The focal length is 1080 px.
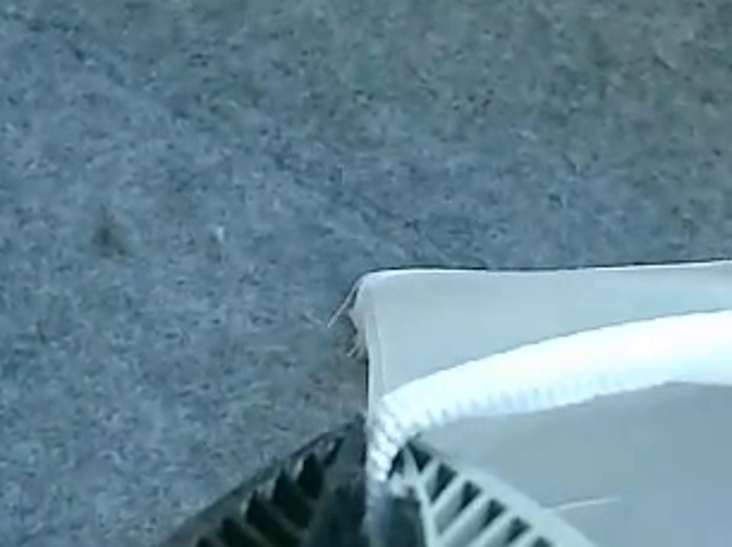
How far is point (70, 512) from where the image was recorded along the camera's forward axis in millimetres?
313

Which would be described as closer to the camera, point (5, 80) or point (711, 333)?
point (711, 333)

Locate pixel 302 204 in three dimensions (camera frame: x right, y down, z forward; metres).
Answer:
(-0.020, -0.022, 0.350)

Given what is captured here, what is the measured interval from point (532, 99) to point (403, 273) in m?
0.079

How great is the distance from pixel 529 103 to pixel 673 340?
24.3 cm

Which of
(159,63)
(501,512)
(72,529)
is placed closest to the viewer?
(501,512)

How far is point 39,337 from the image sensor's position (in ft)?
1.090

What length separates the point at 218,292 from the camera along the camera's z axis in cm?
33.9

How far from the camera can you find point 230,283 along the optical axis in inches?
13.37

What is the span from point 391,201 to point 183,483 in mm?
111

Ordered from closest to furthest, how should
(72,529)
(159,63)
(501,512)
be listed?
(501,512) < (72,529) < (159,63)

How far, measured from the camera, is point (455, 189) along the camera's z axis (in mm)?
354

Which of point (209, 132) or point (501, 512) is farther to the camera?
point (209, 132)

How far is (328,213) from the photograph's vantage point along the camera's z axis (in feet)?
1.146

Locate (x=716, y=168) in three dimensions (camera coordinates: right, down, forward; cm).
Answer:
(11.7, -3.5, 35.9)

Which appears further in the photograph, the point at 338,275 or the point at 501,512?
the point at 338,275

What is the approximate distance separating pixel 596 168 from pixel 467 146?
0.143 ft

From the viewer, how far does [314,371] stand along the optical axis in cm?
32.9

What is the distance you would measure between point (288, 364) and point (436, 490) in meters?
0.207

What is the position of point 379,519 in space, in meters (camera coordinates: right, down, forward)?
(0.002, 0.030, 0.129)

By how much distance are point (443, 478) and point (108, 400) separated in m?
0.216

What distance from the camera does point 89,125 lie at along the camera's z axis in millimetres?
360

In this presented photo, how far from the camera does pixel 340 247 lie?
0.345 m
